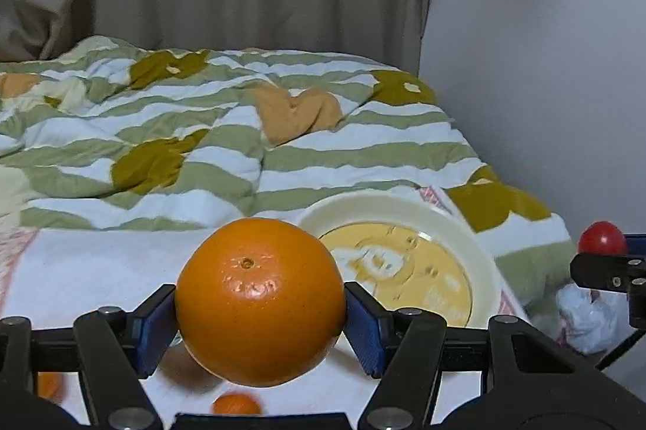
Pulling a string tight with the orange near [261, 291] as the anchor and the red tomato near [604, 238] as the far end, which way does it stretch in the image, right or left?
right
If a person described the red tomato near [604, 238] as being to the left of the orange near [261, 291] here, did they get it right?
no
